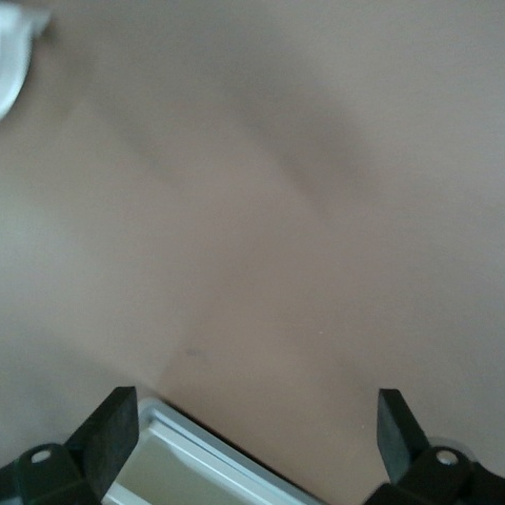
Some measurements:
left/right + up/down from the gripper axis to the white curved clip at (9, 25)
The gripper should go 16.4 centimetres left and 20.1 centimetres up.
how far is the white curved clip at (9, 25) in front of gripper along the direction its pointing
Approximately 11.1 centimetres.
